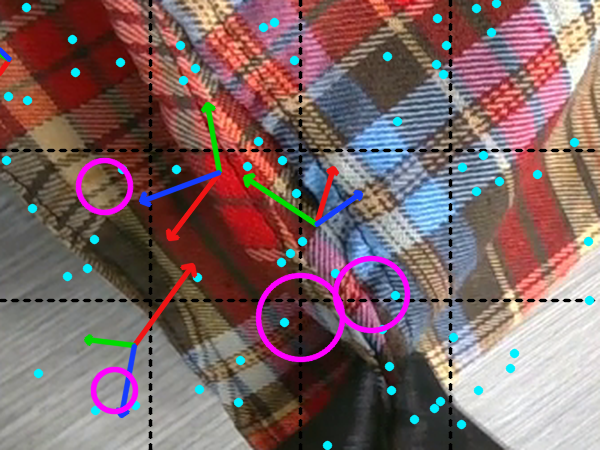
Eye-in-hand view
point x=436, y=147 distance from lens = 4.9 inches
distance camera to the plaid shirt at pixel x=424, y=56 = 4.7 inches
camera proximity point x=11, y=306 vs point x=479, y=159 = point x=479, y=159
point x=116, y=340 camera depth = 6.8 inches
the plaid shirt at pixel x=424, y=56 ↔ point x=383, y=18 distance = 0.4 inches
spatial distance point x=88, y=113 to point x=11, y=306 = 2.1 inches
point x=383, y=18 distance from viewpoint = 4.7 inches
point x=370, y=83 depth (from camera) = 4.7 inches
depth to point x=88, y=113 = 5.2 inches
